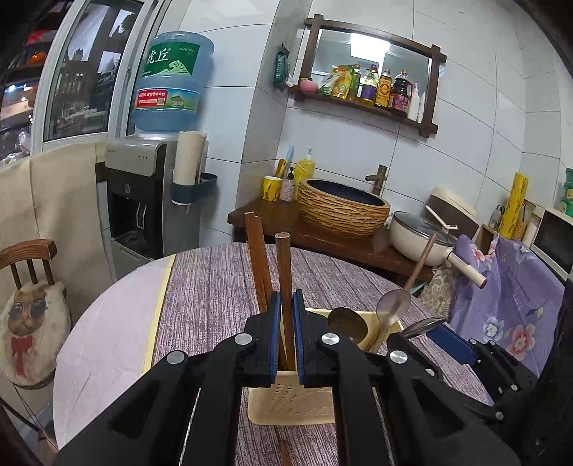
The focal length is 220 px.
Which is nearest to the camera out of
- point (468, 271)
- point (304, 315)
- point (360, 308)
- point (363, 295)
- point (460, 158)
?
point (304, 315)

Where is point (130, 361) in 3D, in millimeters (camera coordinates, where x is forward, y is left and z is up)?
(217, 221, -171)

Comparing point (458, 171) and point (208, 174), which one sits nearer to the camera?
point (208, 174)

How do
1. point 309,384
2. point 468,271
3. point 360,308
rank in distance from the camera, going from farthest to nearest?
point 468,271 → point 360,308 → point 309,384

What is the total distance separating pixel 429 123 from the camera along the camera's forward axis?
2.644 feet

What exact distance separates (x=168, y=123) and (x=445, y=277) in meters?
1.140

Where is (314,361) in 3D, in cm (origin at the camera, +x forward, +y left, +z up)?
(7.0, -1.0, -4.3)

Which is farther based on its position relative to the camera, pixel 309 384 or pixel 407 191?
pixel 407 191

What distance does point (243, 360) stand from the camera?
7.0cm

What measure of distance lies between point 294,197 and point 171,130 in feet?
2.088

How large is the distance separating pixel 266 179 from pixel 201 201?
1.066 ft

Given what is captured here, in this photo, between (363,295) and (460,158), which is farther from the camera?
(460,158)

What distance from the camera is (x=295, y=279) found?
19.61 inches

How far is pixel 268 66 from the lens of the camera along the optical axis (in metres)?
0.649

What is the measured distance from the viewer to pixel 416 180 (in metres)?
0.976

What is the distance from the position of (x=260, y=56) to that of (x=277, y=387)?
2.987 ft

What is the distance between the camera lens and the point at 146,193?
0.590 m

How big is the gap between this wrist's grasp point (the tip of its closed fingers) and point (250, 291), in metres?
0.314

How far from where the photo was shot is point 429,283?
0.686m

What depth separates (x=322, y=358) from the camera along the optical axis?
7.1cm

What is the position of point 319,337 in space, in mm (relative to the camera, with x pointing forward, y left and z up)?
(80, -13, -38)

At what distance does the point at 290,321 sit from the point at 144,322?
29.8cm

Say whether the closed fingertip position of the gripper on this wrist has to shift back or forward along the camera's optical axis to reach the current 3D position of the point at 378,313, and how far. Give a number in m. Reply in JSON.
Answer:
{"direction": "forward", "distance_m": 0.065}

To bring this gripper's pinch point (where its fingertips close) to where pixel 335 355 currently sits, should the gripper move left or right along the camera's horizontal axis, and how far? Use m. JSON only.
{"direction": "right", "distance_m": 0.018}

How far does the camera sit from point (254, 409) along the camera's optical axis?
0.612 ft

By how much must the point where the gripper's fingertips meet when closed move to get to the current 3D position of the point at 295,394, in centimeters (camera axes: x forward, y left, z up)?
(2.0, -0.7, -9.2)

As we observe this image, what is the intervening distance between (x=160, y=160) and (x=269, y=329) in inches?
26.12
